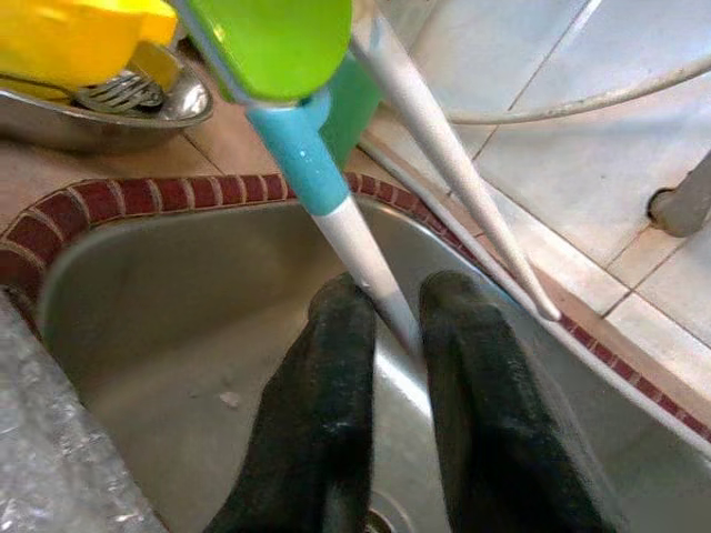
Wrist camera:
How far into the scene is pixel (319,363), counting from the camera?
2.7 in
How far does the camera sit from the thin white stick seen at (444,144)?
3.4 in
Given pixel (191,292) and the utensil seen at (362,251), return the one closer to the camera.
the utensil seen at (362,251)
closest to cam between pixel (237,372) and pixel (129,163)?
pixel (129,163)
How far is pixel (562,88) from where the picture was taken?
15.5 in
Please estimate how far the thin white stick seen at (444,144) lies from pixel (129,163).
7.2 in
